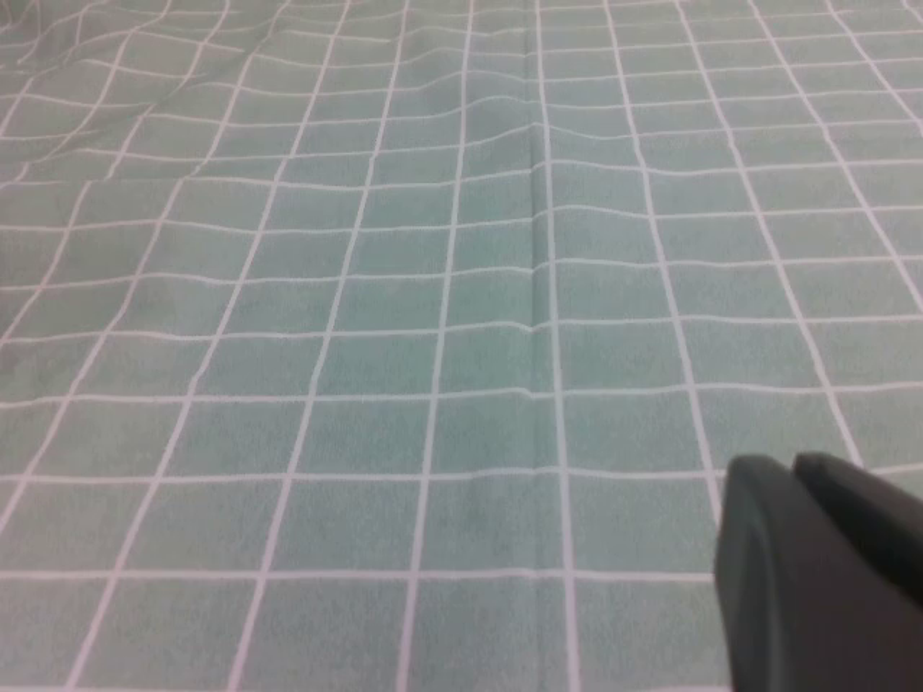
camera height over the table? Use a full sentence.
The camera is 22.7 cm above the table.
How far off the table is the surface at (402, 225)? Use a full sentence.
Measured up from the table, the surface at (402, 225) is at 0.0 cm.
